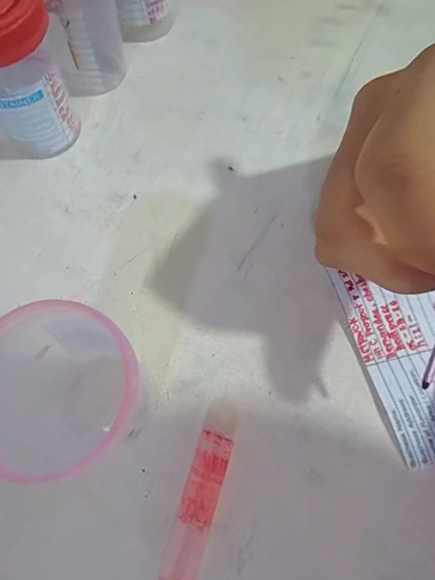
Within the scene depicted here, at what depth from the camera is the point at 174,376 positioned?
145 millimetres

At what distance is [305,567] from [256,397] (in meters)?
0.053

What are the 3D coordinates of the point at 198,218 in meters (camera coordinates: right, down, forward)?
(-0.010, -0.034, 0.169)

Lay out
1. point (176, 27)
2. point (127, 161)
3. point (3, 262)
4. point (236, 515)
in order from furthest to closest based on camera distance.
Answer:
point (176, 27) → point (127, 161) → point (3, 262) → point (236, 515)

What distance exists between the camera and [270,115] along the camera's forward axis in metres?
0.192

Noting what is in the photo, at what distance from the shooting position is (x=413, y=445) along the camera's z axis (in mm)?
141

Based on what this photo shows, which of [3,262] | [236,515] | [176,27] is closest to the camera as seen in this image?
[236,515]

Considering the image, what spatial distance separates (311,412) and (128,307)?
0.266 ft

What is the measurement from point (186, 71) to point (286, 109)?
2.33 inches

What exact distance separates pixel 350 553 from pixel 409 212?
0.109m

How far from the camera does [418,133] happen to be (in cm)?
8.9

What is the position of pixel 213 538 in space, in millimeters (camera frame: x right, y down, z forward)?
(-3, 81, 127)

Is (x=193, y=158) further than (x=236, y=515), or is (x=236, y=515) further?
(x=193, y=158)

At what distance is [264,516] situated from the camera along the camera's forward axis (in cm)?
13.2

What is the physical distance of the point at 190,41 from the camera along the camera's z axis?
0.210m

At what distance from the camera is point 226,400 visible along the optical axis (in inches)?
5.65

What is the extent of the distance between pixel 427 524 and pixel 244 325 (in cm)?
8.7

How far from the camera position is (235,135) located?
186 millimetres

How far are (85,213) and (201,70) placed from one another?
10.5 centimetres

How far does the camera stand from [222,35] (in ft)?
0.678

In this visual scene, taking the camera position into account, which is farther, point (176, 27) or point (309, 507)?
point (176, 27)

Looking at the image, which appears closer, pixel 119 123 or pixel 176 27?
pixel 119 123

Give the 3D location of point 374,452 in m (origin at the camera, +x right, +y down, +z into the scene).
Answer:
(0.053, 0.056, 0.140)
